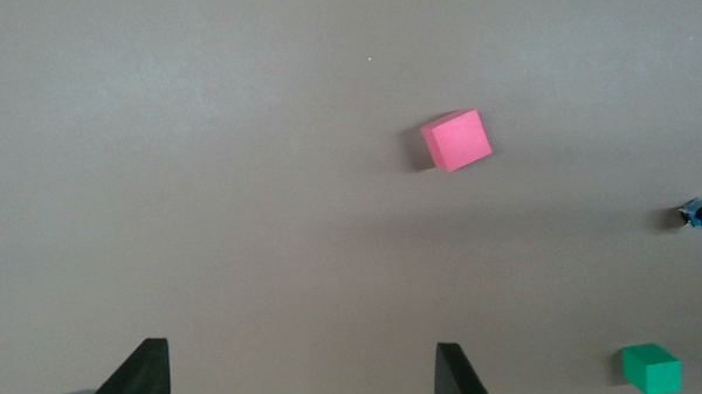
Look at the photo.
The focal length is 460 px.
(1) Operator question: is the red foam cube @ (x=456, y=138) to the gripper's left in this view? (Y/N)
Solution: N
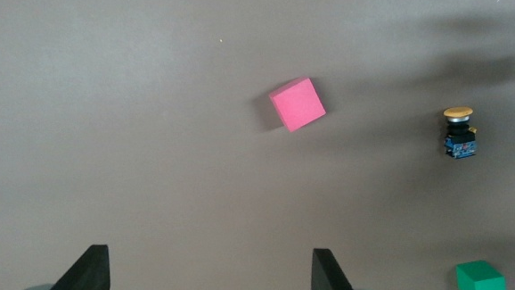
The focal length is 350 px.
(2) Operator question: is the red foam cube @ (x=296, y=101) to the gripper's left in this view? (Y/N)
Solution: N
